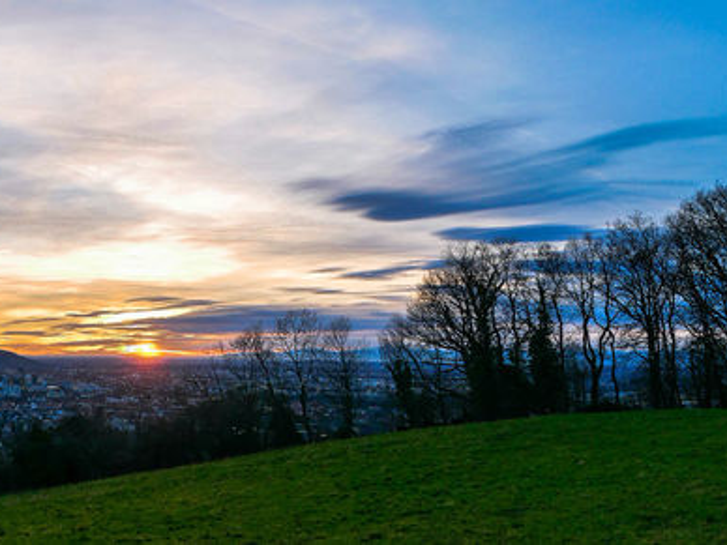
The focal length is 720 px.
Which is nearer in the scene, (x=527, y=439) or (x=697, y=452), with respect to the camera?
(x=697, y=452)

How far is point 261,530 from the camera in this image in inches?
821

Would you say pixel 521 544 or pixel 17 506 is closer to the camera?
pixel 521 544

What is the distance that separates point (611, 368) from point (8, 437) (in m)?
46.1

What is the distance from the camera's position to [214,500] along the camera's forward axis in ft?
86.5

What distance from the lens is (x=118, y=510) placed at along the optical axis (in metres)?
26.6

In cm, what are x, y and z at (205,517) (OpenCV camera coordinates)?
(-489, 774, 2353)

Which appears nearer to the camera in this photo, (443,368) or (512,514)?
(512,514)

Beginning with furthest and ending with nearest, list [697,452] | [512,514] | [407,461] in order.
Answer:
[407,461] → [697,452] → [512,514]

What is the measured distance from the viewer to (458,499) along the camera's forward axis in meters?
22.7

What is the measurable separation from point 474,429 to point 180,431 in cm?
2453

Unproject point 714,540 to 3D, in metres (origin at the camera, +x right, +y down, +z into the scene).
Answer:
(7.78, 5.97, 15.05)

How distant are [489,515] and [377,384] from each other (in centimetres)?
4398

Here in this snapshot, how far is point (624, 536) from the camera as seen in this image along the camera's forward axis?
54.0 feet

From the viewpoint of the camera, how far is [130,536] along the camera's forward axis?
21701 mm

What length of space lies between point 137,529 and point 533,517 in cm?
1190

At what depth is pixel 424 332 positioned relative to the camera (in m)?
58.6

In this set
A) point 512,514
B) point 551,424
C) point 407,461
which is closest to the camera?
point 512,514

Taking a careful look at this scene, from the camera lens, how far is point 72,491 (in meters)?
36.3

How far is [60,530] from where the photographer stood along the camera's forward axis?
23.3m

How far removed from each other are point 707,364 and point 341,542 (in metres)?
40.4

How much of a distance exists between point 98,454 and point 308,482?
28.8 m

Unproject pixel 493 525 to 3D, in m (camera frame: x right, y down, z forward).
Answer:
(3.52, 6.83, 19.07)
